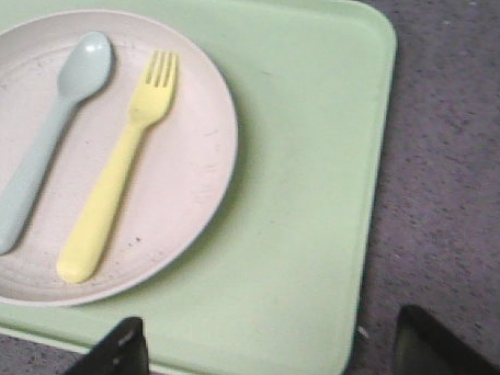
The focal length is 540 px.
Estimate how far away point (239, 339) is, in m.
0.297
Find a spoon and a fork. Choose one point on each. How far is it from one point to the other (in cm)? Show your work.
Spoon: pixel (42, 141), depth ≈ 34.0 cm
Fork: pixel (117, 184), depth ≈ 32.9 cm
Difference in the image plane ≈ 5.7 cm
Depth difference = 34.0 - 32.9 = 1.1 cm
Total distance = sqrt(difference in the image plane^2 + depth difference^2) = sqrt(5.7^2 + 1.1^2) = 5.8 cm
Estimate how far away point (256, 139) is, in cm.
34.9
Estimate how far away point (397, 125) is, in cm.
35.1
